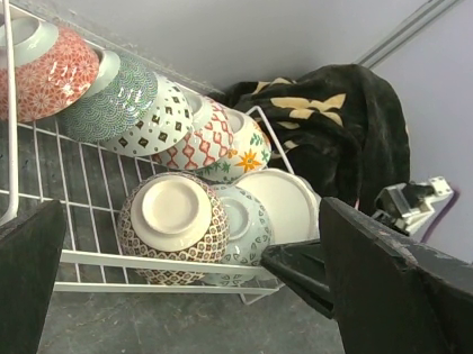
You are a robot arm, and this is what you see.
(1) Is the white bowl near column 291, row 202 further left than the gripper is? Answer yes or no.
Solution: no
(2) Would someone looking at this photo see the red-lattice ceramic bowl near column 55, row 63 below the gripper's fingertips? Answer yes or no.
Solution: no
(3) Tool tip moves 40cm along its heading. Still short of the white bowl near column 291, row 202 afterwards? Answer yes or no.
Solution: no
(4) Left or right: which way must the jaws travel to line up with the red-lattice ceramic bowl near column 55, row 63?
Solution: left
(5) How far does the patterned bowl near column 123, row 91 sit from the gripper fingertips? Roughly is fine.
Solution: 31cm
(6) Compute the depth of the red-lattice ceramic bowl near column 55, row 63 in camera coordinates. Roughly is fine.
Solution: 39cm
